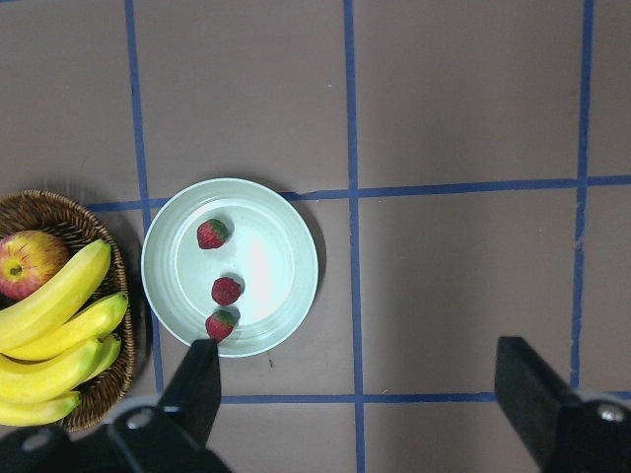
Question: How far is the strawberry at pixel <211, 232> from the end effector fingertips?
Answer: 35.4 centimeters

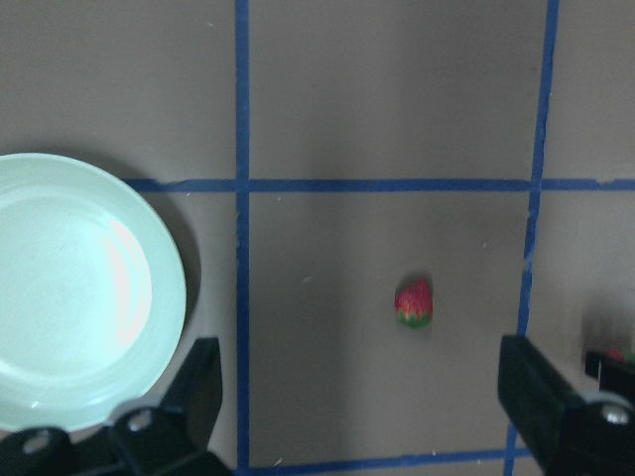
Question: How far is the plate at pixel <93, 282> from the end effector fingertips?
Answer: 26.0 centimeters

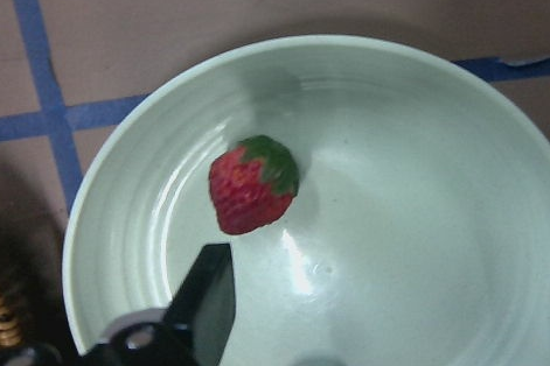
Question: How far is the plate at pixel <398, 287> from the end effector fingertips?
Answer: 6.9 centimeters

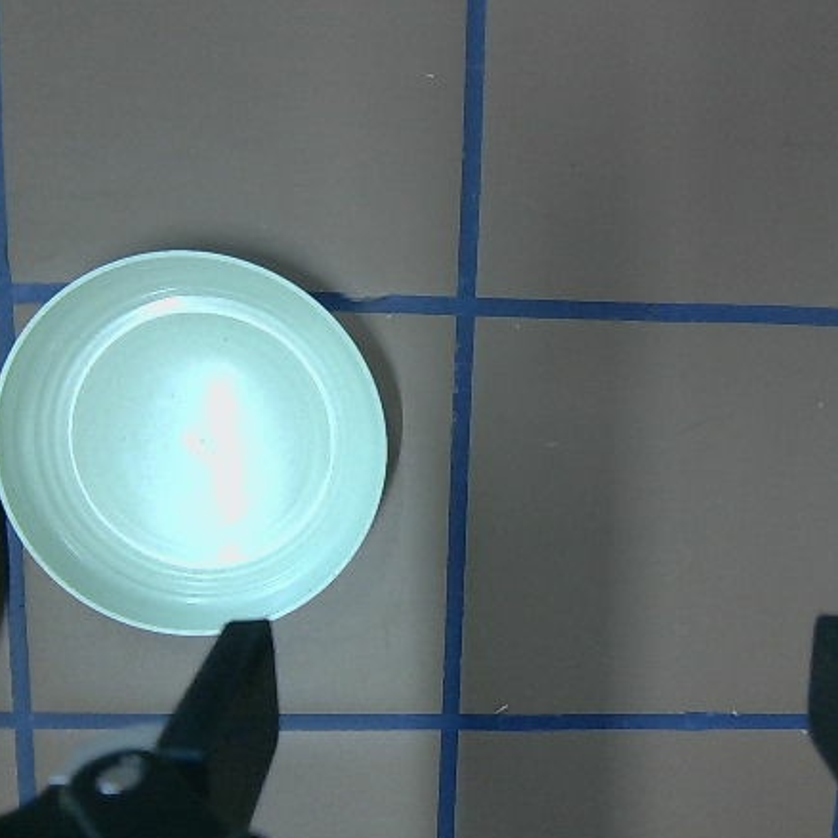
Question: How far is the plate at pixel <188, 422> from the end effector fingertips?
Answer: 34.7 centimeters

